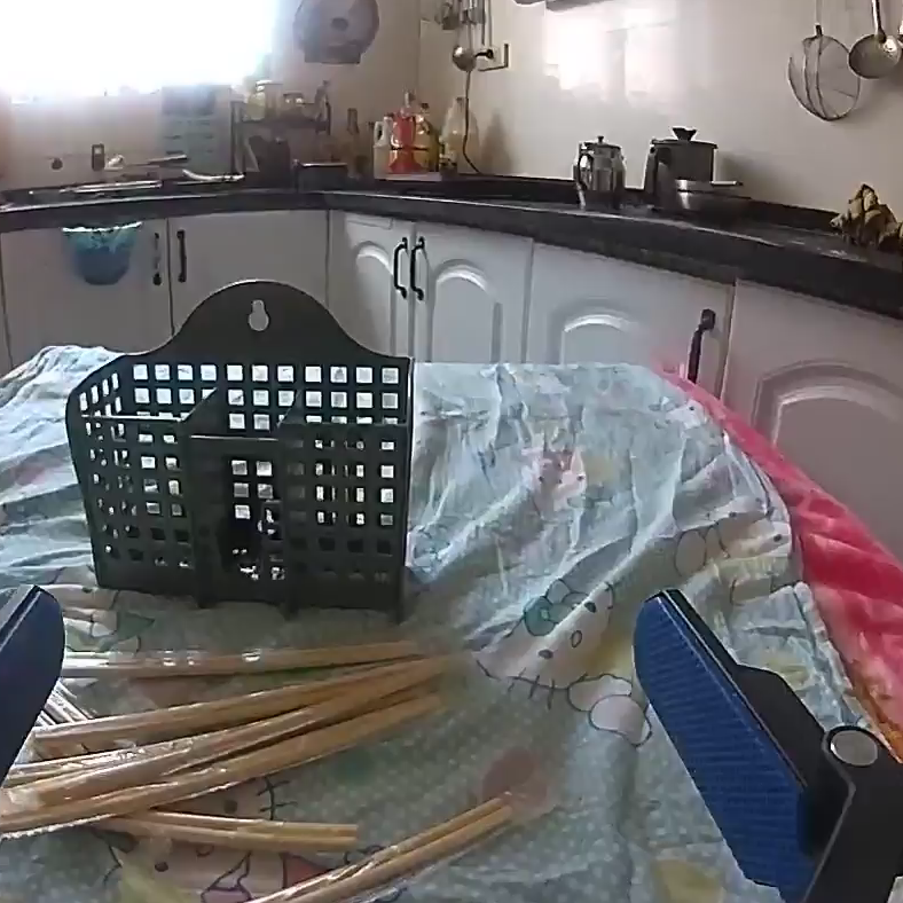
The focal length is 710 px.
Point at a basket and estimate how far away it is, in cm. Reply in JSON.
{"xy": [244, 453], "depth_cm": 33.9}
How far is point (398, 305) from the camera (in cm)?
150.2
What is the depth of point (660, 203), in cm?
122.8
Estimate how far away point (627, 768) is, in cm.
24.3
